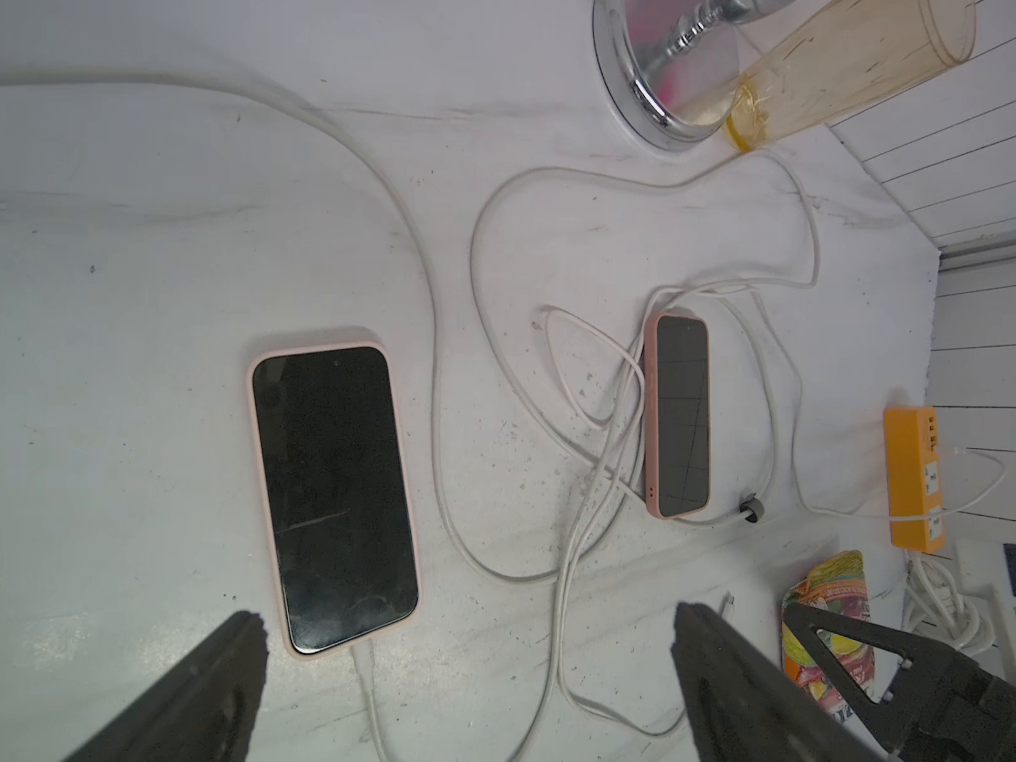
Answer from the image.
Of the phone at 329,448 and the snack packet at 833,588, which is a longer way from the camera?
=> The snack packet.
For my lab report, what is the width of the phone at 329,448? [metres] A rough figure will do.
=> Around 0.08 metres, I'd say.
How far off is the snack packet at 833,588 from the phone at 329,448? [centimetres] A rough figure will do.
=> Somewhere around 50 centimetres.
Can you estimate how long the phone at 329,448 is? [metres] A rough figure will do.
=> My estimate is 0.15 metres.
